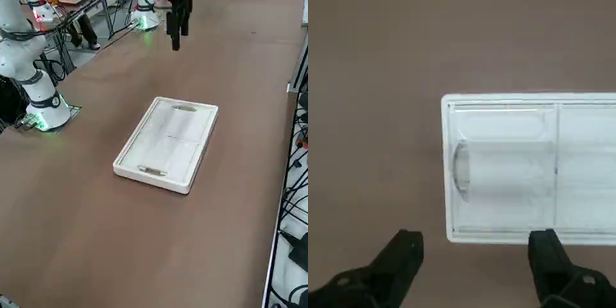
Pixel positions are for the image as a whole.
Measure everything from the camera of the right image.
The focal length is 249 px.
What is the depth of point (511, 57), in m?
0.444
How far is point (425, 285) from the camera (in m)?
0.521
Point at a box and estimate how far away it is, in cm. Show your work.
Position in the image: (560, 168)
Edge pixels: (562, 93), (562, 242)
Size in pixels = 242 - 93 = 149 px
Physical size ~ 28.1 cm
Distance = focal length * physical size / size in pixels = 249 * 28.1 / 149 = 47.0 cm
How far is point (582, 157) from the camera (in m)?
0.450
